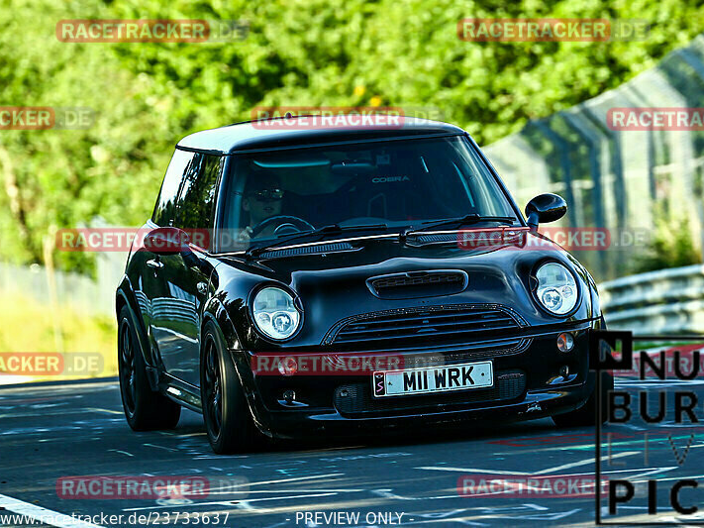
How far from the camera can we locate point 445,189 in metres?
19.9

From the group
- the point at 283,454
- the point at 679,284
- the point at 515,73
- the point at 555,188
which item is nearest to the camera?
the point at 283,454

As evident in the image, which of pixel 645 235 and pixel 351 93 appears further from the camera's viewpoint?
pixel 351 93

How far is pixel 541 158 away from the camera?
46002mm

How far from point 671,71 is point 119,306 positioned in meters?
15.4

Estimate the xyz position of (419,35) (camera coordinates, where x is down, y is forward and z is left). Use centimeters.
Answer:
(-445, 6756, -131)

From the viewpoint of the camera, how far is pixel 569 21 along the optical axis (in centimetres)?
6394

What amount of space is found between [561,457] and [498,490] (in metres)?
1.88

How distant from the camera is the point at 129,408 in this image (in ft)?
74.2

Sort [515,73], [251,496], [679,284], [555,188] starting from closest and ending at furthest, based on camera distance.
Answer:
[251,496], [679,284], [555,188], [515,73]

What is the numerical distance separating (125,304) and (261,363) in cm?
599

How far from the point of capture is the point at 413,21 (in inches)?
2645

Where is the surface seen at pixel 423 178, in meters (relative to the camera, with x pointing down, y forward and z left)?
(-0.49, 19.86, -0.41)

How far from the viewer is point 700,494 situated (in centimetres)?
1336

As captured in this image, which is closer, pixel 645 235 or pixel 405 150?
pixel 405 150

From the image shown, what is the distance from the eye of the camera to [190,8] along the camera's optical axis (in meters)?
76.0

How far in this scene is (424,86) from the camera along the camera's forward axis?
67.1m

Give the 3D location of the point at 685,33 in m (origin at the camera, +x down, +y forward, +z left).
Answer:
(-4.18, 63.00, -6.05)

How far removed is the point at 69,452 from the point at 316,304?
325 centimetres

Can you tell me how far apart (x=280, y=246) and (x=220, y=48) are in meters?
57.2

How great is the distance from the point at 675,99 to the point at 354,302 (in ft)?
69.9

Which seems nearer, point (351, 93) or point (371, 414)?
point (371, 414)

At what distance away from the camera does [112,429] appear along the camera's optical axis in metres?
22.6
